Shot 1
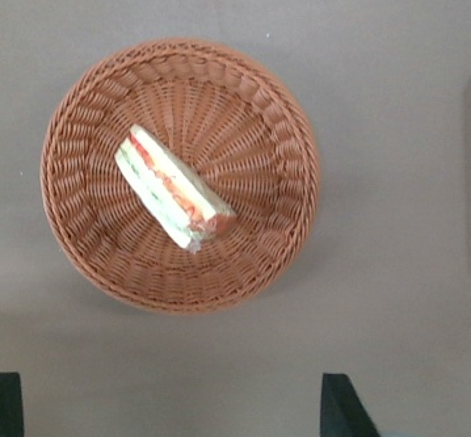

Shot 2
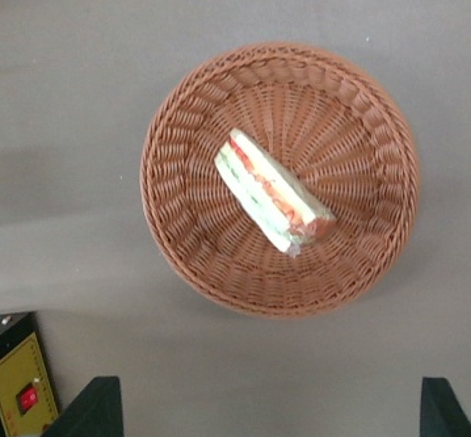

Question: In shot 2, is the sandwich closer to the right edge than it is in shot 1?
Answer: Yes.

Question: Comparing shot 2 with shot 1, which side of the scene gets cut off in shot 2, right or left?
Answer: Right.

